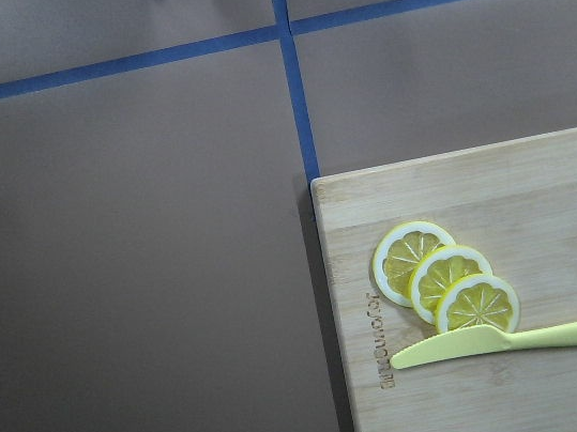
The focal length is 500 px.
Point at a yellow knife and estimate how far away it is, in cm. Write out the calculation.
Pixel: (476, 339)
Endpoints: (484, 325), (487, 352)
Apparent size = √((487 − 484)² + (352 − 325)²) = 27 px
True size ≈ 1.9 cm
Depth = focal length × true size / apparent size = 500 × 1.9 / 27 = 35.2 cm
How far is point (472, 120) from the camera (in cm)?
34.6
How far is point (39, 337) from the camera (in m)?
0.355
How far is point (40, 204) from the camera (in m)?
0.352
